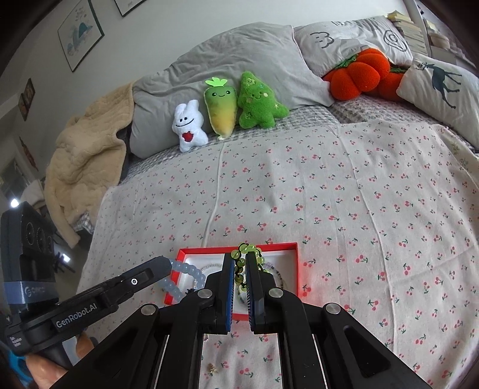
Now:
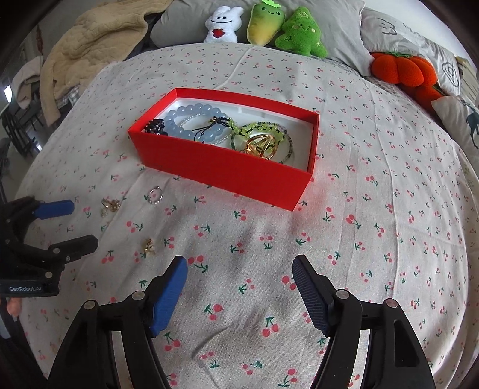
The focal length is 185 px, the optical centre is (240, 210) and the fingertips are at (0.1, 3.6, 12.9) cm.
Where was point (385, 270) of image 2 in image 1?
[382, 334]
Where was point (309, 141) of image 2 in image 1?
[294, 268]
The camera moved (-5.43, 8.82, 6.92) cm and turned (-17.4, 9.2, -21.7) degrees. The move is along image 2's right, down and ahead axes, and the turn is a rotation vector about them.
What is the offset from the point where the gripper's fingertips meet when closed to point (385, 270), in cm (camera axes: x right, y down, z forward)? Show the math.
In image 1: (382, 334)
Lens distortion: too large to triangulate
Estimated depth ≈ 13.2 cm
Right of the camera ≈ 14.2 cm
Down from the camera ≈ 5.9 cm
From the fingertips = (right, down, depth) − fingertips = (14.2, 5.9, 13.2) − (0.1, 3.6, 12.9) = (14.1, 2.3, 0.3) cm
Between the fingers? no
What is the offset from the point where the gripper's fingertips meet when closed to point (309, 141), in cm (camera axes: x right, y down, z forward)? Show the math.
In image 1: (294, 268)
Lens distortion: too large to triangulate
Estimated depth ≈ 16.1 cm
Right of the camera ≈ 6.6 cm
Down from the camera ≈ -6.7 cm
From the fingertips = (right, down, depth) − fingertips = (6.6, -6.7, 16.1) − (0.1, 3.6, 12.9) = (6.5, -10.3, 3.2) cm
Between the fingers? no
